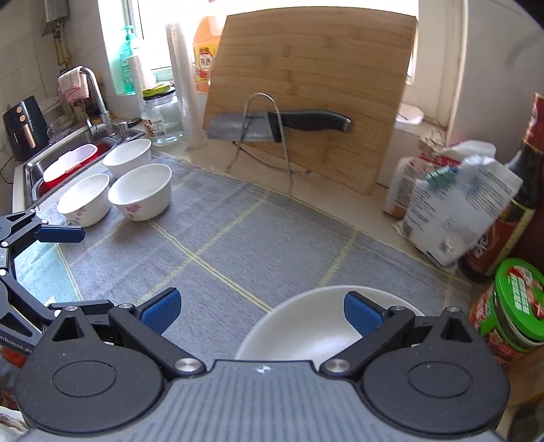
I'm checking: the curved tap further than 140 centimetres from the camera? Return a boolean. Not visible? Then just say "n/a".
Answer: False
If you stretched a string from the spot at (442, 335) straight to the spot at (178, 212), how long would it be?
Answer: 36.4 centimetres
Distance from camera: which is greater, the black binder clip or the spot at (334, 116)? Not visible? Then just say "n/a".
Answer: n/a
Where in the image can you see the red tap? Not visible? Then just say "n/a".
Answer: n/a
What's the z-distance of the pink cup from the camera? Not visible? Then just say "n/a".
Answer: n/a
